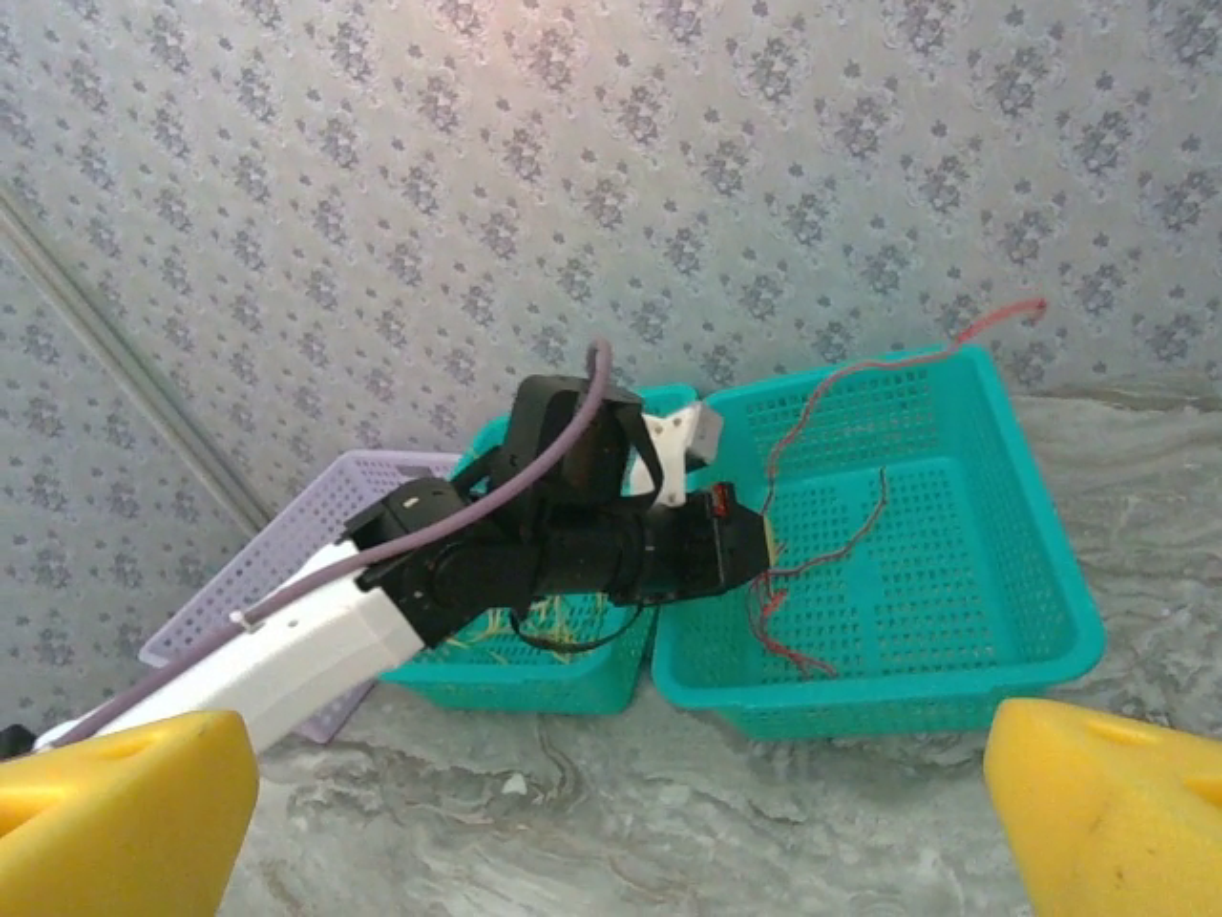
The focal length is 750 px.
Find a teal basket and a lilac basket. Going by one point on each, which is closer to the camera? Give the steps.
Teal basket: at (957, 610), depth ≈ 56.2 cm
Lilac basket: at (358, 478), depth ≈ 97.7 cm
Compare the depths: 56.2 < 97.7
Closer: teal basket
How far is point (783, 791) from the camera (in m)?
0.51
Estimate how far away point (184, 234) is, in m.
0.82
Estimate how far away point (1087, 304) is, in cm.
66.3
